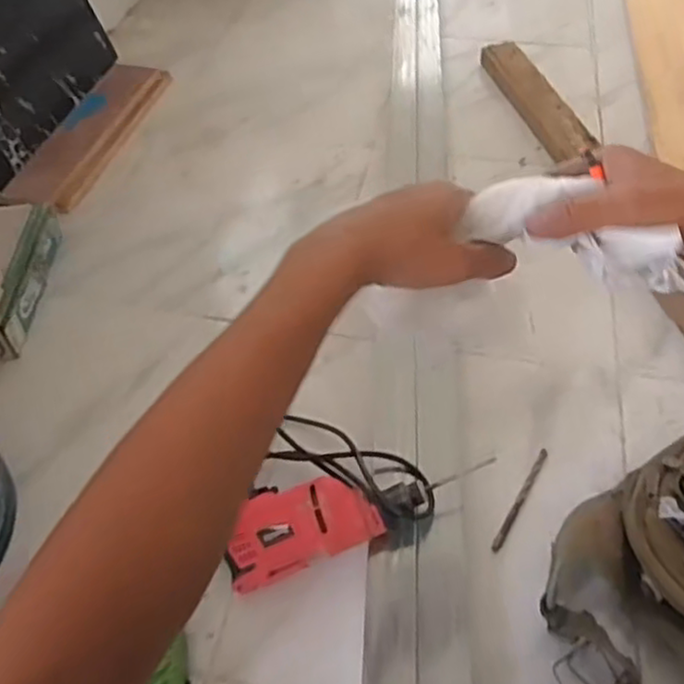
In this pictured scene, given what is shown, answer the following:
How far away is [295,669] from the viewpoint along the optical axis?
0.758m

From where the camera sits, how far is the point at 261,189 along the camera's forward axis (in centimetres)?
114.6

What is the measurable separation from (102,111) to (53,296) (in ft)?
1.491

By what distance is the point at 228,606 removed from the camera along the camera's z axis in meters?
0.790

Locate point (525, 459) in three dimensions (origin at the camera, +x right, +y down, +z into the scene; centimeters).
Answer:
(21.8, 12.6, 82.5)

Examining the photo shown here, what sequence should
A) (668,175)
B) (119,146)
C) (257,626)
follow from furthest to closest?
(119,146) → (257,626) → (668,175)

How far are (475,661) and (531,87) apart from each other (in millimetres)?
943

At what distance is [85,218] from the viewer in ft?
3.511

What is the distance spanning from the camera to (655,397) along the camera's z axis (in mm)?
863

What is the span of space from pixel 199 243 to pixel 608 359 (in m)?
0.622

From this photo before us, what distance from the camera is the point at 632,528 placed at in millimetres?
704

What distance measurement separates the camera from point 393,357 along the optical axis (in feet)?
2.993

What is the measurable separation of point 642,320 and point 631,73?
605 millimetres

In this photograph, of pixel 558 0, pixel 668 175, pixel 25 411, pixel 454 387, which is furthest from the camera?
pixel 558 0

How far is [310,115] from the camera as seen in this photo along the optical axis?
1235 millimetres

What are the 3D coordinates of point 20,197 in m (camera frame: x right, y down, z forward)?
(-0.535, -0.256, 1.162)

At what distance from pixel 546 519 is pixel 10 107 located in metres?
1.051

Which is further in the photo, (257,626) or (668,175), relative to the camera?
(257,626)

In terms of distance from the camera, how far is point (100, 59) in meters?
1.298

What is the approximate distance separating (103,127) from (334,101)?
43.3cm

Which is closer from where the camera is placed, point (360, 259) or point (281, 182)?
point (360, 259)

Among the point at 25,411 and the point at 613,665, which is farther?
the point at 25,411

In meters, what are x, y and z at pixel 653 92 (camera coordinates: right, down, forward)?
(0.585, -0.469, 1.174)
